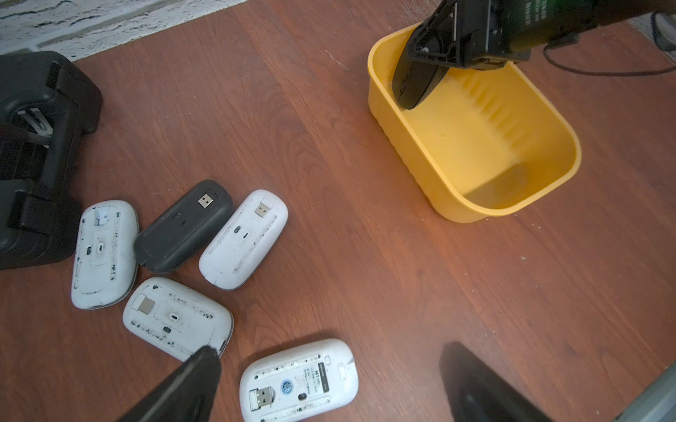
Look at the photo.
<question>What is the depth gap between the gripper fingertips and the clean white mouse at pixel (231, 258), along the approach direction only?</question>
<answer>That'd be 0.142 meters.</answer>
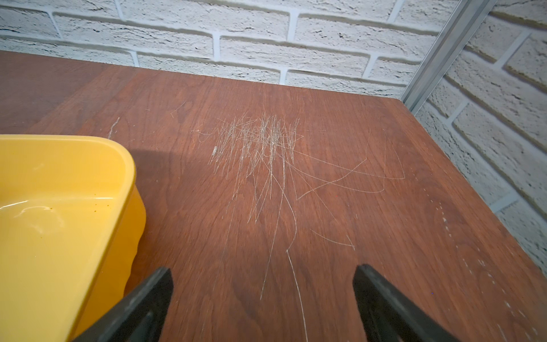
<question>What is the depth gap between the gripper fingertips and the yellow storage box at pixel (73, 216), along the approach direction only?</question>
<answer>That'd be 0.069 meters.</answer>
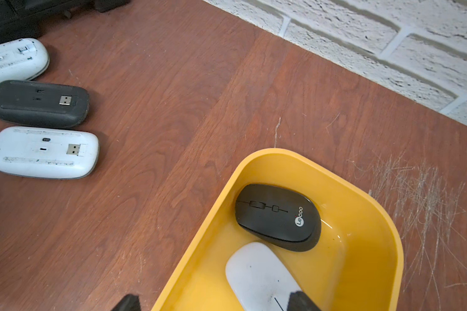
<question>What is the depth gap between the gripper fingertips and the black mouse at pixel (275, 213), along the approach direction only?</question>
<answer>That'd be 0.127 meters.</answer>
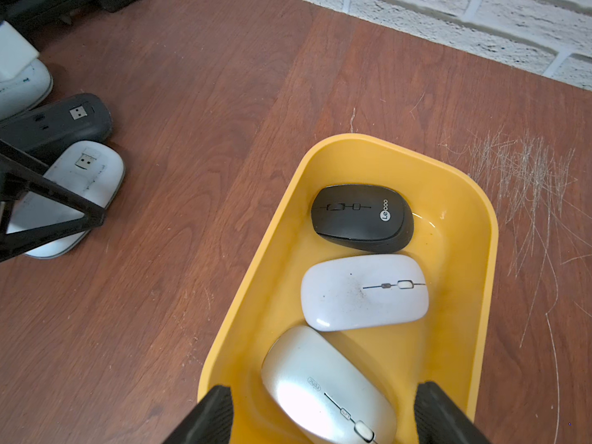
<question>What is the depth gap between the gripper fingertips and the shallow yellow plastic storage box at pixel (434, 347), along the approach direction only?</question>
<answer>That'd be 0.111 meters.</answer>
